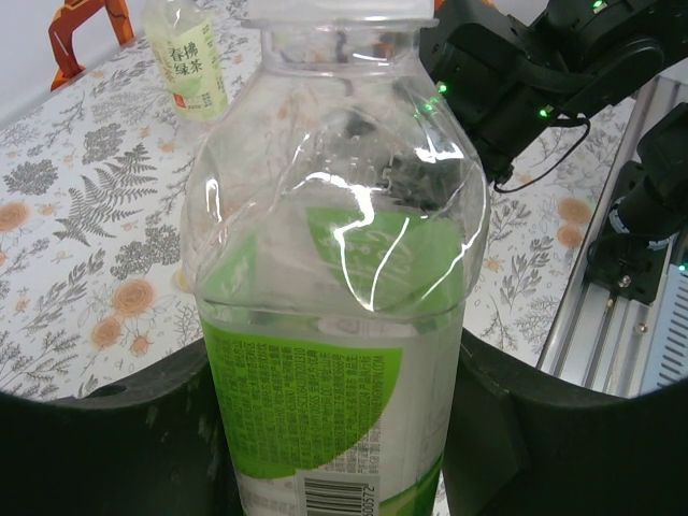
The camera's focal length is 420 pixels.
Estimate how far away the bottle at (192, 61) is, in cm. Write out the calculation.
True span: about 6.0 cm
Endpoints: (161, 73), (218, 52)
Span in the image = sqrt((218 - 161)^2 + (73 - 52)^2) = 61 px
Distance = focal length * true span / span in the image = 420 * 6.0 / 61 = 41.3 cm
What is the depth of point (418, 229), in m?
0.070
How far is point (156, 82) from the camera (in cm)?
60.4
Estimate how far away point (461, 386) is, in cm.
9.0
